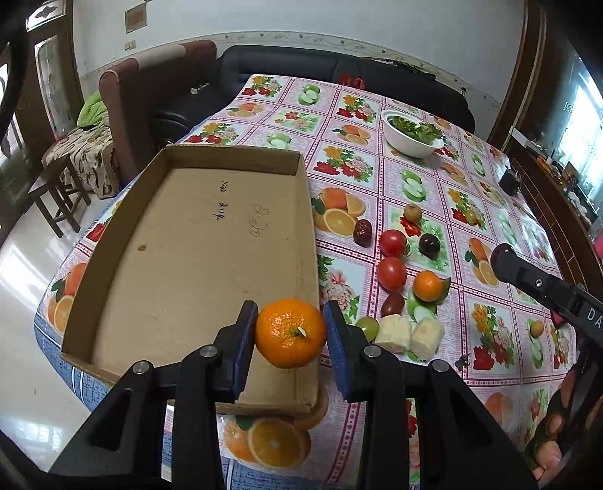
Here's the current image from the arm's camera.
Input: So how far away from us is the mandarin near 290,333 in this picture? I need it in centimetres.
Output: 9.9 centimetres
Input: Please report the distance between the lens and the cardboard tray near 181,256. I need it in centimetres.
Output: 21.6 centimetres
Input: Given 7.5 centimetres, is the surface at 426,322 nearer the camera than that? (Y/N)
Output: N
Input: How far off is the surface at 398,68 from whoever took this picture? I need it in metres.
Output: 1.093 metres
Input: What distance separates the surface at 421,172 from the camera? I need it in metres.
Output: 0.374 metres
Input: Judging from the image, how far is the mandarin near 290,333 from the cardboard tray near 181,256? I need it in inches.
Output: 6.4 inches
